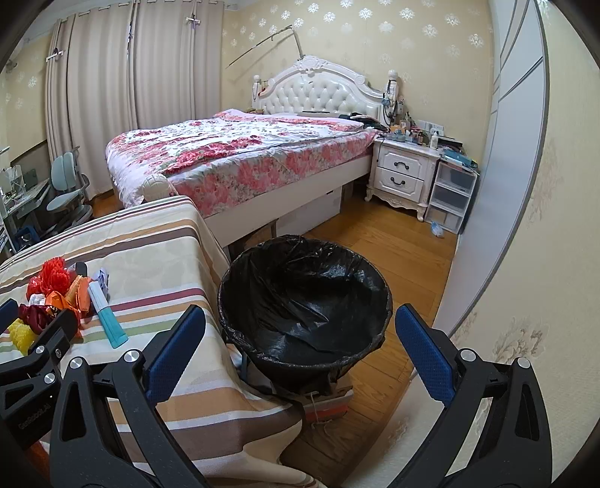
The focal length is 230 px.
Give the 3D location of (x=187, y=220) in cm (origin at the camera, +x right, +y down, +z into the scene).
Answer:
(-20.6, -4.1, 38.6)

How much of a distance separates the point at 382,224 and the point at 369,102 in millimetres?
1202

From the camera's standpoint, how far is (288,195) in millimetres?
1162

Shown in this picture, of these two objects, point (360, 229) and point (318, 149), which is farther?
point (360, 229)

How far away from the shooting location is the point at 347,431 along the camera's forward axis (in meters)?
0.559

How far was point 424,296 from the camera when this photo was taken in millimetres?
1050

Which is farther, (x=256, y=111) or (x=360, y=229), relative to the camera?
(x=256, y=111)

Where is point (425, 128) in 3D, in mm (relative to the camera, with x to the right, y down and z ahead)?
(1109, -1013, 1663)

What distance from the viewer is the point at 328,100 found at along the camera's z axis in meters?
2.035

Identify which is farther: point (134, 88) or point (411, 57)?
point (134, 88)

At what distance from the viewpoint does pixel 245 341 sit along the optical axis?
0.873 feet

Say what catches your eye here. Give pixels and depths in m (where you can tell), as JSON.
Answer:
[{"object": "wardrobe door", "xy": [499, 169]}, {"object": "black bag", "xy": [304, 300], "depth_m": 0.452}]

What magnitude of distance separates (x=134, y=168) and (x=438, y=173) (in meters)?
1.884

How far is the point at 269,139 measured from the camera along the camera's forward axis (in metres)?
1.015

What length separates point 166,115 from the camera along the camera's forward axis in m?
2.270

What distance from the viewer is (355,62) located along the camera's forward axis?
1.746 m

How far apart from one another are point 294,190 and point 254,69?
254.7cm

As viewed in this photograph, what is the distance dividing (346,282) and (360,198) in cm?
167.6
